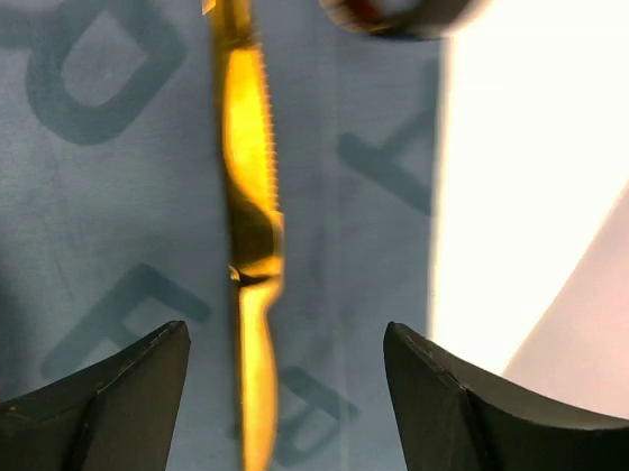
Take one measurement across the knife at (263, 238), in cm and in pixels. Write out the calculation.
Actual size ≈ 1.9 cm
Endpoints: (230, 242), (283, 237)
Size in pixels = √((283 − 230)² + (242 − 237)²) = 53 px
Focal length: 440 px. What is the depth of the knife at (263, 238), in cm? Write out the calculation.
Depth = focal length × actual size ÷ size in pixels = 440 × 1.9 ÷ 53 = 15.8 cm
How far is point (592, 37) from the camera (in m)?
0.18
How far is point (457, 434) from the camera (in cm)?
8.4
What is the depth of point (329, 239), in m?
0.17
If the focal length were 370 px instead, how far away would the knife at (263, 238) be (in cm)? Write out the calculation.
Depth = focal length × actual size ÷ size in pixels = 370 × 1.9 ÷ 53 = 13.3 cm
